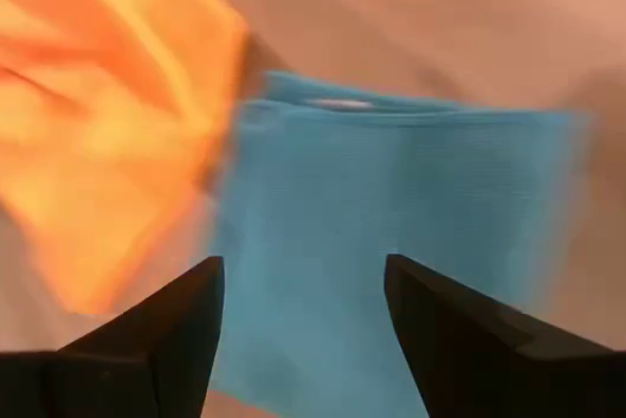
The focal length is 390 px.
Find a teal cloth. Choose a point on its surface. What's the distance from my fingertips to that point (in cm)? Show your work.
Where the fingertips would meet: pixel (309, 272), depth ≈ 10.9 cm
Teal cloth: pixel (424, 179), depth ≈ 17.4 cm
Ahead = object depth - fingertip depth = 17.4 - 10.9 = 6.5 cm
Right of the fingertips ≈ 5.9 cm
Down from the fingertips ≈ -3.1 cm
Total distance = √(ahead² + right² + down²) = √(6.5² + 5.9² + (-3.1)²) = 9.3 cm
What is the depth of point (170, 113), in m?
0.223
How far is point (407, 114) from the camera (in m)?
0.178
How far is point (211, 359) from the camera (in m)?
0.092
